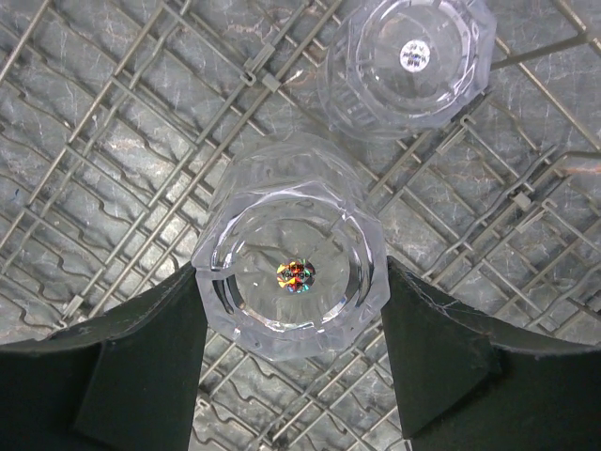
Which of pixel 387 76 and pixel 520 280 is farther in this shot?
pixel 520 280

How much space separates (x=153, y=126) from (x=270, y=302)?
0.632ft

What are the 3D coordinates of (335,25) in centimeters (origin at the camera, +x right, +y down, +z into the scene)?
(2.3, -13.2, 24.0)

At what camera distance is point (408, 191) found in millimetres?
260

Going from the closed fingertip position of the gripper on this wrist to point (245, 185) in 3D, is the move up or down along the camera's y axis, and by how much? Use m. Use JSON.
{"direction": "up", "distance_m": 0.030}

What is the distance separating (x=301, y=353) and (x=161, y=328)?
0.056m

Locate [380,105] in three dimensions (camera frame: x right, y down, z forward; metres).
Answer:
(0.037, -0.056, 0.168)

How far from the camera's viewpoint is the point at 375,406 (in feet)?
1.035

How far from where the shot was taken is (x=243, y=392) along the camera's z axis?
0.313 meters

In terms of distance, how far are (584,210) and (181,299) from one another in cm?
29.7

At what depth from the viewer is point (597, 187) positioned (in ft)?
0.868

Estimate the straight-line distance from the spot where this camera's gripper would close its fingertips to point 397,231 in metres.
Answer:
0.147

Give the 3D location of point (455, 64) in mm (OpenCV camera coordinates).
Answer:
(71, -74, 166)

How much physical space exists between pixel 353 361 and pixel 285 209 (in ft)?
0.759

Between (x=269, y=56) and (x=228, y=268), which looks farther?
(x=269, y=56)

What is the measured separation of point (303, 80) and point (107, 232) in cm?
18.5

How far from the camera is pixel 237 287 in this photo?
0.118 meters

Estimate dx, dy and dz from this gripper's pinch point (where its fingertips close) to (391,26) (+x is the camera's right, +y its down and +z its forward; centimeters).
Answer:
(4.3, -10.7, 1.4)

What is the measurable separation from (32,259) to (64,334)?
0.869ft

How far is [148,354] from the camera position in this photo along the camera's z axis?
0.263 ft

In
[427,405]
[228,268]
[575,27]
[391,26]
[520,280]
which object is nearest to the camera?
[427,405]

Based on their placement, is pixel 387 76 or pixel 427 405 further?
pixel 387 76

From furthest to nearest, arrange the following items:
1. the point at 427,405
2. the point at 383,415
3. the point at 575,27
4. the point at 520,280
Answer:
the point at 383,415
the point at 520,280
the point at 575,27
the point at 427,405

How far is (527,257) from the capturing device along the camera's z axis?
279 millimetres

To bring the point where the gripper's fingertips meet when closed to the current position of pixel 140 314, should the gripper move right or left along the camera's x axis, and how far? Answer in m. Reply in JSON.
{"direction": "left", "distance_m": 0.037}

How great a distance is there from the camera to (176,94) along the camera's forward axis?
252 millimetres

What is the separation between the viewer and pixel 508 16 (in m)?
0.237
